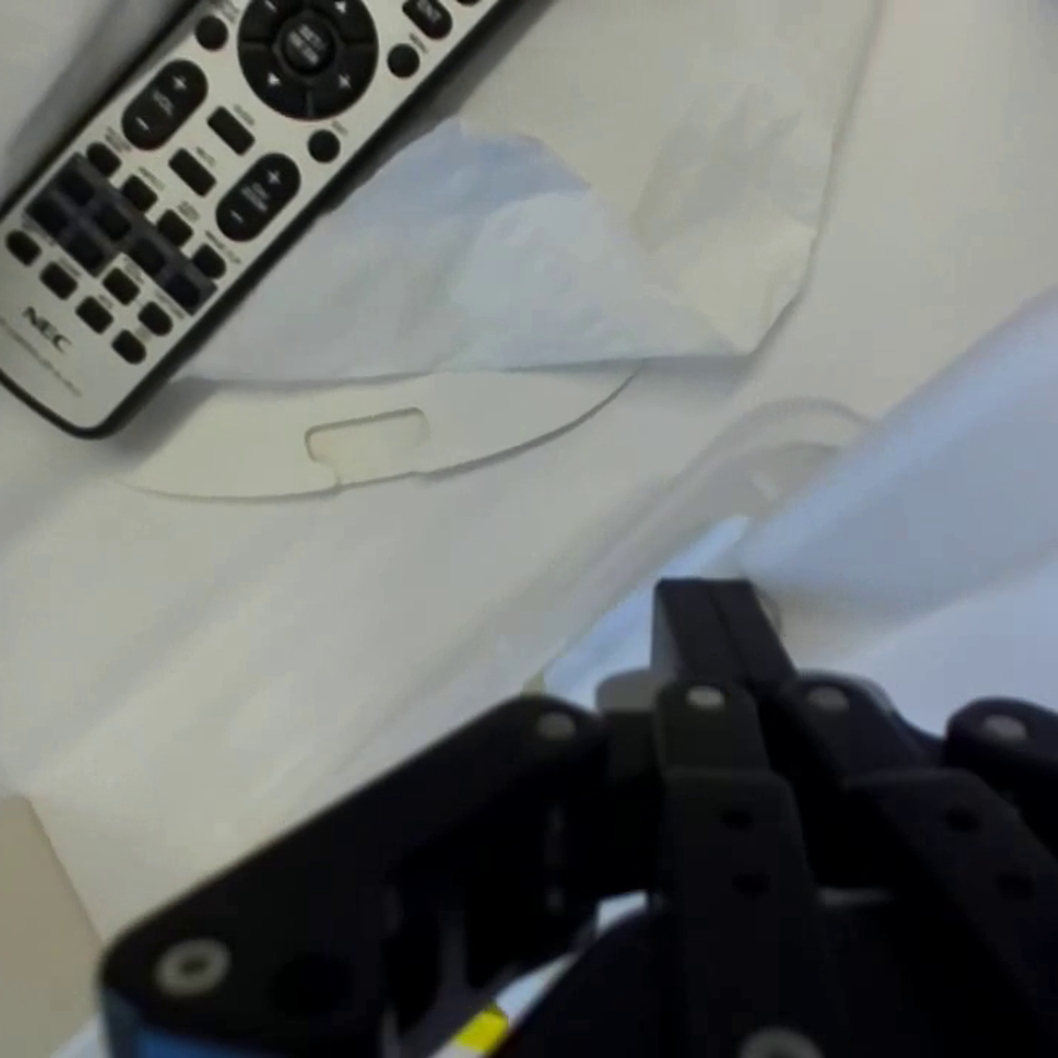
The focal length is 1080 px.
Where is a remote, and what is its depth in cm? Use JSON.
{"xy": [153, 218], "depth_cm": 23.7}
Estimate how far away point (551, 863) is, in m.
0.122
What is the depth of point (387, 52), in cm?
23.3
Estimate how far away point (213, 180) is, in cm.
23.6
